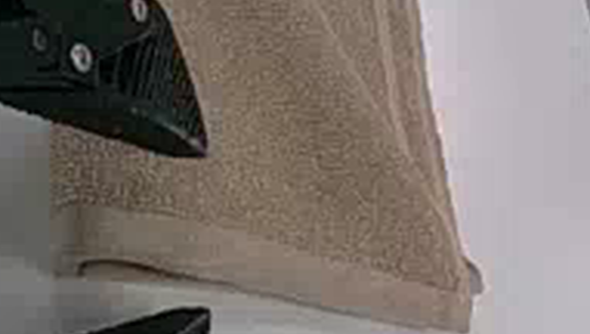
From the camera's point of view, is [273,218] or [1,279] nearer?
[1,279]

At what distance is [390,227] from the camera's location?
10.13 inches

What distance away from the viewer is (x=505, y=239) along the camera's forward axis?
0.322m

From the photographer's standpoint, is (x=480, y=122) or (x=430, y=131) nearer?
(x=430, y=131)

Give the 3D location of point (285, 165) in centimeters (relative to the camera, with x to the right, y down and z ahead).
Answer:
(-0.2, 0.0, 25.1)

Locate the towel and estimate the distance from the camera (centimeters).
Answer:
(242, 94), 25.5 centimeters

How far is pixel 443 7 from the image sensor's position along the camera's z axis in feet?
1.279

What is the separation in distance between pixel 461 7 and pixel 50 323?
29.7 cm

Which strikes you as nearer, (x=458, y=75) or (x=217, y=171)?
(x=217, y=171)

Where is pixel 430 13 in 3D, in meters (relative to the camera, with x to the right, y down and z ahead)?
(0.077, -0.087, 0.381)

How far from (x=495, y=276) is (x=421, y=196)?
7.1 centimetres

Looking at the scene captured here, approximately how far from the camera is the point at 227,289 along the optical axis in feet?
0.756

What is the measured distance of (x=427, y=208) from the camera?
0.872ft

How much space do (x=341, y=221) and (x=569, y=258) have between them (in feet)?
0.540

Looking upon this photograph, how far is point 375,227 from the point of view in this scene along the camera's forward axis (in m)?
0.255

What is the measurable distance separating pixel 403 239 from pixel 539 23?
0.261 meters

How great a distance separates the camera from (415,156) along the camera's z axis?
28.9 centimetres

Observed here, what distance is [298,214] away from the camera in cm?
24.5
